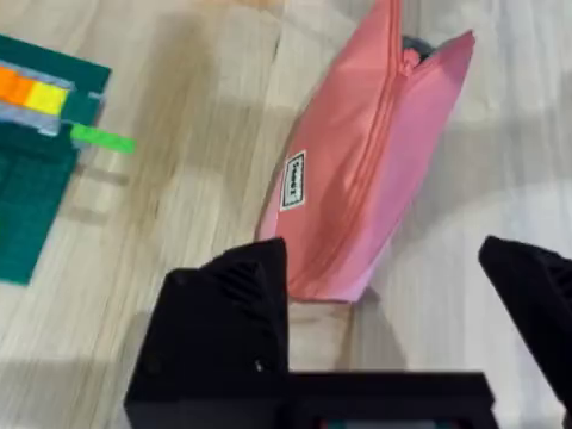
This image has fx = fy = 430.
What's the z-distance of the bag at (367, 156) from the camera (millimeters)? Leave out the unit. 237
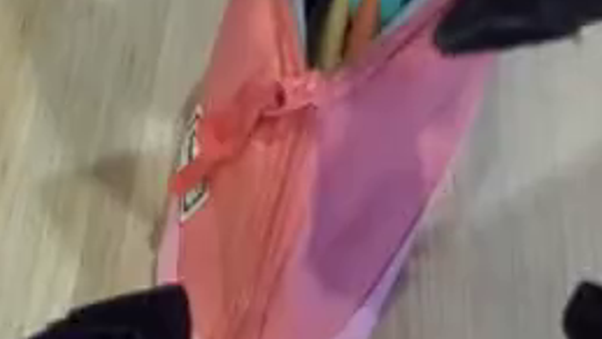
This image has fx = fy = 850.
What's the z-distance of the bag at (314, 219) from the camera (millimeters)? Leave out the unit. 259
